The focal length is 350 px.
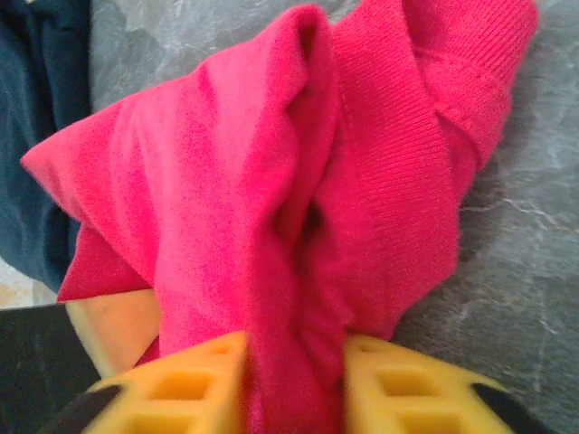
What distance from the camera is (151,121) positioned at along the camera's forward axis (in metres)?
0.110

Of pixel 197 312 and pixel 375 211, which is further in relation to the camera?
pixel 197 312

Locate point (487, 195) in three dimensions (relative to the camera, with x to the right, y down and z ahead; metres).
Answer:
(0.045, -0.004, 0.082)

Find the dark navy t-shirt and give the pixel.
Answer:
(36, 136)

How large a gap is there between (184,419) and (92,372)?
85 mm

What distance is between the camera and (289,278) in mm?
78

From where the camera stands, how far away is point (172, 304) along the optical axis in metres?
0.107

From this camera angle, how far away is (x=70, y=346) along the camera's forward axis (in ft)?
0.391

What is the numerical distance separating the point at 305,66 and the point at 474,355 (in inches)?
3.07

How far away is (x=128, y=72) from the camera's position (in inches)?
8.23

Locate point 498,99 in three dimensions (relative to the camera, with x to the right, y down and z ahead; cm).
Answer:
(4.3, -2.4, 7.4)

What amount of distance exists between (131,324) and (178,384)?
3.08 inches

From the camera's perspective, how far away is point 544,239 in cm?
7.5

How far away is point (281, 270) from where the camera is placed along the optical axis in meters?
0.077

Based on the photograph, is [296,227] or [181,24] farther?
[181,24]

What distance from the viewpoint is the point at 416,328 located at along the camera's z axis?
9.5cm

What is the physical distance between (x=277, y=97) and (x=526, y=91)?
2.13 inches

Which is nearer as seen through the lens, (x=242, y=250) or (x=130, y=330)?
(x=242, y=250)
